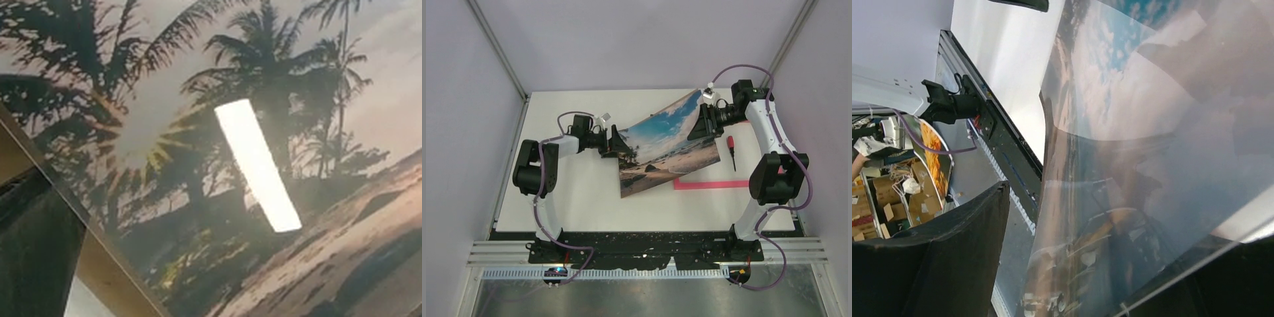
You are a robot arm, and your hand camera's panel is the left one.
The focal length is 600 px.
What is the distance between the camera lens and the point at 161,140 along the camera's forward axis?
0.151 metres

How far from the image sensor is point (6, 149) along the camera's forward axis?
0.156 m

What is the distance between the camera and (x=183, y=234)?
6.72 inches

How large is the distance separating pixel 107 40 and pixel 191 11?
0.069ft

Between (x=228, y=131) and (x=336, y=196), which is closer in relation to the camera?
(x=228, y=131)

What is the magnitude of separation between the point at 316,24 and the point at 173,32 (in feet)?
0.134

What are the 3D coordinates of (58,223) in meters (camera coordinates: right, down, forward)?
(-0.032, 0.014, 0.133)

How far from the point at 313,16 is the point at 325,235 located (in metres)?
0.082

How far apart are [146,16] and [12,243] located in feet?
0.182

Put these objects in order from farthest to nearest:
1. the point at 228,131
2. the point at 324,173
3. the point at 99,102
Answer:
1. the point at 324,173
2. the point at 228,131
3. the point at 99,102

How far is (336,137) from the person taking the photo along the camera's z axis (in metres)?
0.180

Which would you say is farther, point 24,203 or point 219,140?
point 219,140

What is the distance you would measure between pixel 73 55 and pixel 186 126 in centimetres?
3.6

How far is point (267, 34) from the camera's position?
0.150 meters

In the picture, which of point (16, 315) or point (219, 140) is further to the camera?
point (219, 140)

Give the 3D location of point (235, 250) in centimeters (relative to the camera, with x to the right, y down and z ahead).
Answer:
(0.8, 2.8, 18.6)

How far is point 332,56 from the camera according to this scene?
163 millimetres

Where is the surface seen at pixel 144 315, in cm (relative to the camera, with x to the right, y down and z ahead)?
(-2.2, 5.3, 21.1)

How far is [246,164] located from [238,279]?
0.142 ft

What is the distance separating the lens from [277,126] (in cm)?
16.8

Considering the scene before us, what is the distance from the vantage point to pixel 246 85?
15.6 cm

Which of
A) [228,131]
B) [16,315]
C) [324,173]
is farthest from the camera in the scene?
[324,173]

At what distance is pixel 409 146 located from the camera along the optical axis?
19.8cm
